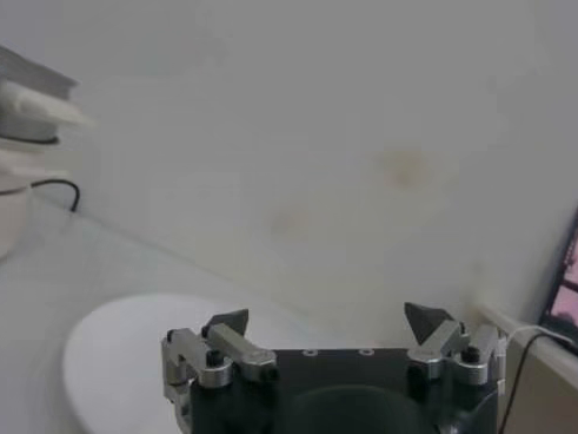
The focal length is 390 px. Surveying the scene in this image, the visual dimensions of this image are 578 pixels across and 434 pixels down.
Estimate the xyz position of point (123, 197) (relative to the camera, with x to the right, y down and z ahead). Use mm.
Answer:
(-298, -35, 716)

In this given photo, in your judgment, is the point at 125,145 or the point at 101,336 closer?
the point at 101,336

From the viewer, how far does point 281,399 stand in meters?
0.134

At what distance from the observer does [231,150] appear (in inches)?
27.59

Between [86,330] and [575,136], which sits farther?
[575,136]

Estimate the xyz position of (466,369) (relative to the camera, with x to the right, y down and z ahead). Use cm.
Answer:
(6.8, 5.8, 14.3)

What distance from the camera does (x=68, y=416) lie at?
293mm

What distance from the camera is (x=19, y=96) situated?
0.353m

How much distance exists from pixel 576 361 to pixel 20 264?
28.35 inches

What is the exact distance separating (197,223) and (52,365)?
39.6 centimetres

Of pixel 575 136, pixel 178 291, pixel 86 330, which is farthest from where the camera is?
pixel 575 136

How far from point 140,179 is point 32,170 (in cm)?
32.9

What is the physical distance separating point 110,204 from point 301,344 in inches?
16.79

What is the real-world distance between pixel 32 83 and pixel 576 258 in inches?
33.47

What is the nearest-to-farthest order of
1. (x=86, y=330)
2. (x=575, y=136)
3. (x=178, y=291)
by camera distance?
(x=86, y=330)
(x=178, y=291)
(x=575, y=136)

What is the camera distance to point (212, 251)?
2.362 ft

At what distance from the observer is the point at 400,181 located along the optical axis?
0.695 meters

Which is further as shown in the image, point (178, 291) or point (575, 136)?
point (575, 136)

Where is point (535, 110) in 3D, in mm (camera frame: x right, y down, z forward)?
(445, -193, 676)

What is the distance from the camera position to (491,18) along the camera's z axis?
662 millimetres

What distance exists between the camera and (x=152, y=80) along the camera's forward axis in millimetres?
709

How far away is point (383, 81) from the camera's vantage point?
678 millimetres

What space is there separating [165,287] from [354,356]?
0.465m
